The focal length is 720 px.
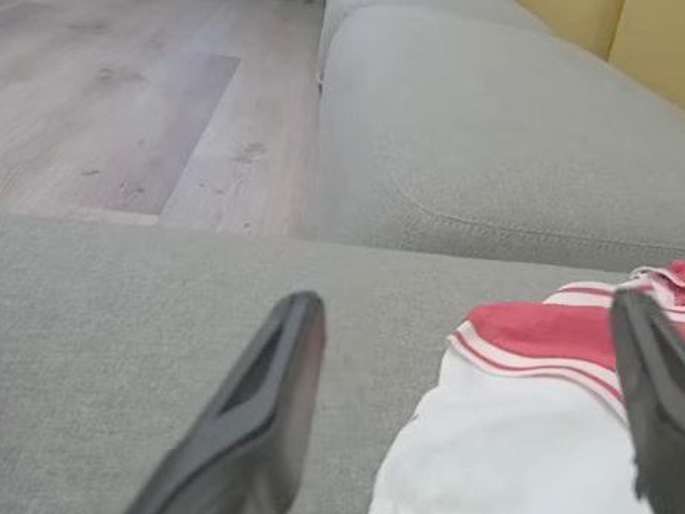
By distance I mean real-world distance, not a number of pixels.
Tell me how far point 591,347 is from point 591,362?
0.047 ft

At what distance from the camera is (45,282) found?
13.27 inches

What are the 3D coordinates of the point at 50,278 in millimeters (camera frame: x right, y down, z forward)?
(-127, 10, 343)

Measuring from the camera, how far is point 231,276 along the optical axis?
36.2 cm

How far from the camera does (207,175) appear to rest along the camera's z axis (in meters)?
1.44

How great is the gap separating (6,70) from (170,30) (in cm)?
73.0

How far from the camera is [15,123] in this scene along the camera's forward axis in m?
1.53

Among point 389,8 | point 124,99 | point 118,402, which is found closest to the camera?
point 118,402

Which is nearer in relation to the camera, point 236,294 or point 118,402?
point 118,402

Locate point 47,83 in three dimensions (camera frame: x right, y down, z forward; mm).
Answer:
(-665, -399, 1780)

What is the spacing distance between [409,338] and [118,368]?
118 mm

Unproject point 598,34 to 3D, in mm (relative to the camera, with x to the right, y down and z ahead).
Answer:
(595, -519, 1608)

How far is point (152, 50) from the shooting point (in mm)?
2178

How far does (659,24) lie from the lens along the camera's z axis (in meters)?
1.34

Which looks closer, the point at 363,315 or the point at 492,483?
the point at 492,483

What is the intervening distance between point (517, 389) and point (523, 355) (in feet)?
0.09

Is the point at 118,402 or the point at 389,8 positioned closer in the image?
the point at 118,402

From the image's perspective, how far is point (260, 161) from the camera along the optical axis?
1537 millimetres

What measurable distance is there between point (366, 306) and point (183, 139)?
1.31 metres

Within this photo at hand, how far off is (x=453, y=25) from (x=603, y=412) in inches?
45.47

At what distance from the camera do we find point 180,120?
5.584ft

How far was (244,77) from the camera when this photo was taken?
2.08 m

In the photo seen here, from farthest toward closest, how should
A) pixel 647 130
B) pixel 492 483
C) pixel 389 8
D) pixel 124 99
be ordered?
pixel 124 99, pixel 389 8, pixel 647 130, pixel 492 483
